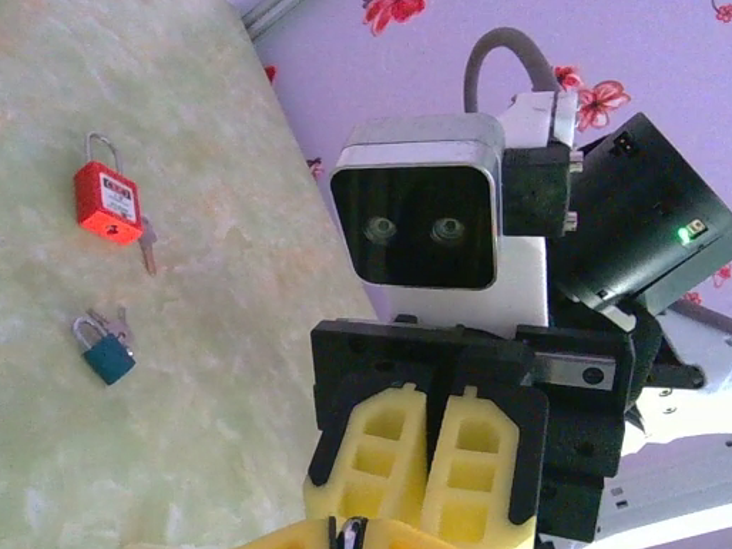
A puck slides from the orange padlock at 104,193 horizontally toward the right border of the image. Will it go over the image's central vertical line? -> Yes
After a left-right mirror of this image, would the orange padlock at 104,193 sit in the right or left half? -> Right
